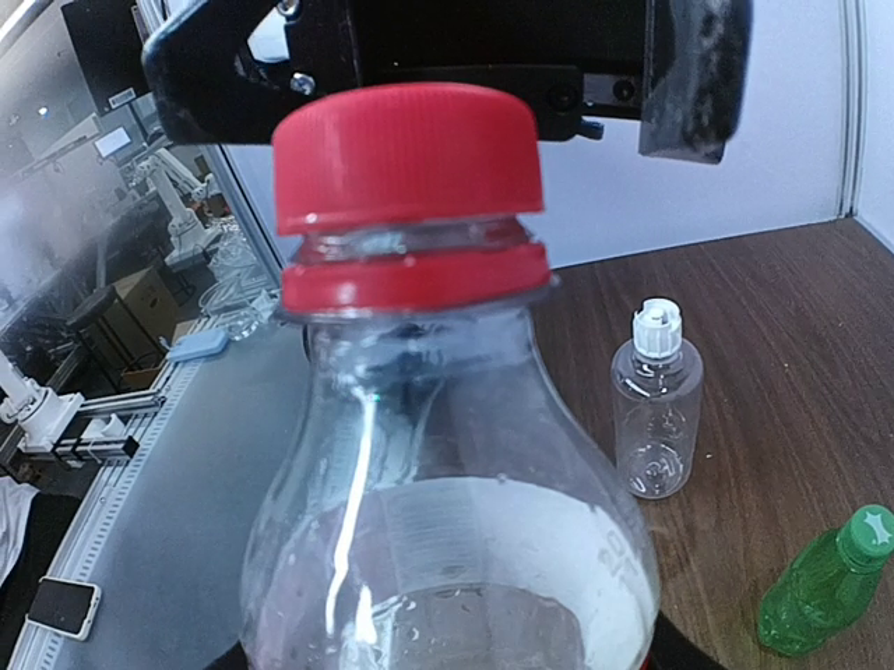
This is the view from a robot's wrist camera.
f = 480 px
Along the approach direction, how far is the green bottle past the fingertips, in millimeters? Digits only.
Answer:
41
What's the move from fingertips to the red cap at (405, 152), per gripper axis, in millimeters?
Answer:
left by 7, up by 85 and back by 9
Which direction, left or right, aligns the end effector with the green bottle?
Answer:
right
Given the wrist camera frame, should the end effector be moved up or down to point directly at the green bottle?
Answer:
down
